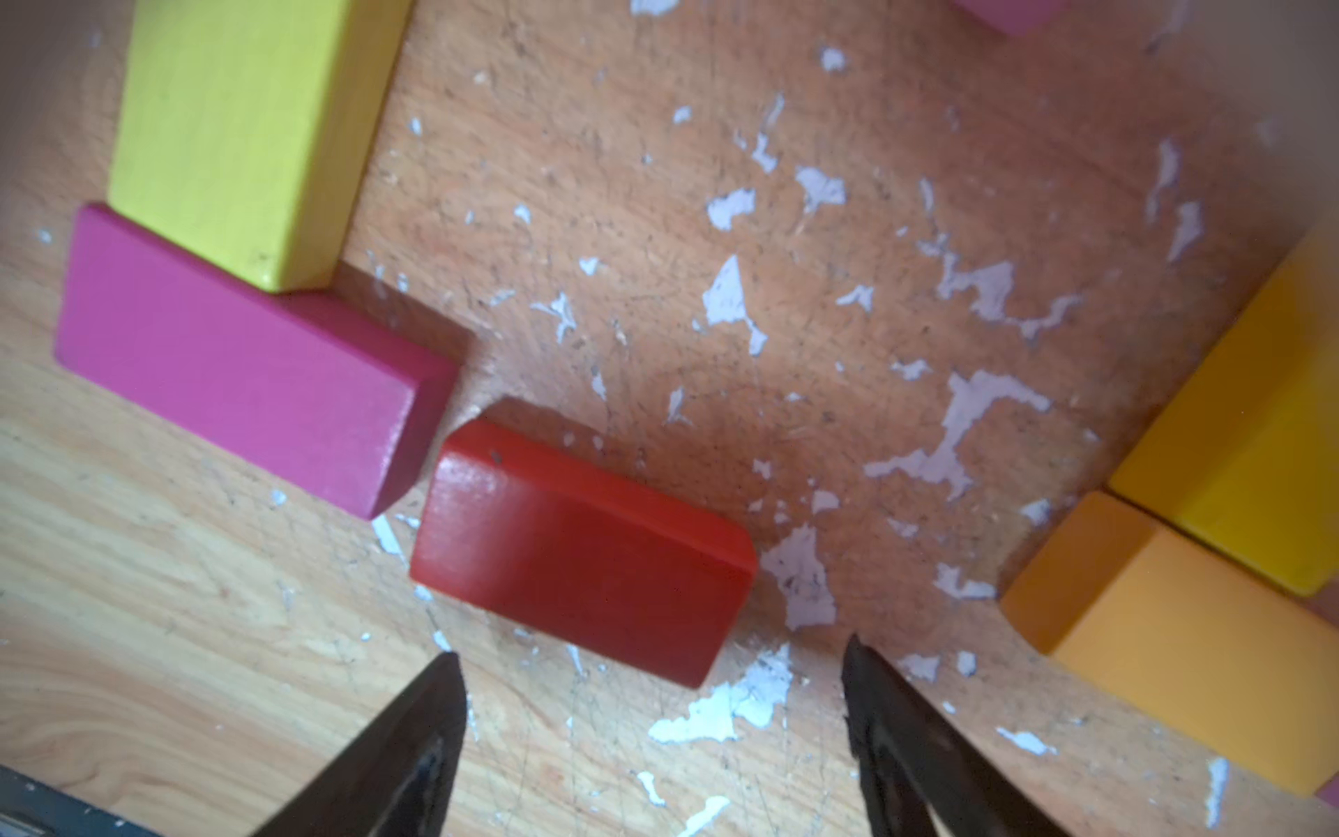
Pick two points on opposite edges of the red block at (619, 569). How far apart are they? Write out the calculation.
Actual size ~ 6.0 cm
Edges: (429, 492), (735, 617)
Size in the image = sqrt((735 - 429)**2 + (617 - 492)**2) = 331 px
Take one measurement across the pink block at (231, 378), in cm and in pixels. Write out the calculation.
Actual size ~ 2.9 cm
Edges: (201, 437), (273, 296)
Size in the image = sqrt((273 - 201)**2 + (437 - 296)**2) = 158 px
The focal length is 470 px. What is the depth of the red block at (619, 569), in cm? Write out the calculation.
Depth = focal length * actual size / size in the image = 470 * 6.0 / 331 = 8.5 cm
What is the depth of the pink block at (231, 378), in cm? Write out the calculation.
Depth = focal length * actual size / size in the image = 470 * 2.9 / 158 = 8.6 cm
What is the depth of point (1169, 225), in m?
0.082
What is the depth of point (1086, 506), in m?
0.091
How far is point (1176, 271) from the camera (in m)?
0.083
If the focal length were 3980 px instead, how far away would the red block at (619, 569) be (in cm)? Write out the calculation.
Depth = focal length * actual size / size in the image = 3980 * 6.0 / 331 = 72.1 cm
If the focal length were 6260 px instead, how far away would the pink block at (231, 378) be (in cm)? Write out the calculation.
Depth = focal length * actual size / size in the image = 6260 * 2.9 / 158 = 114.9 cm
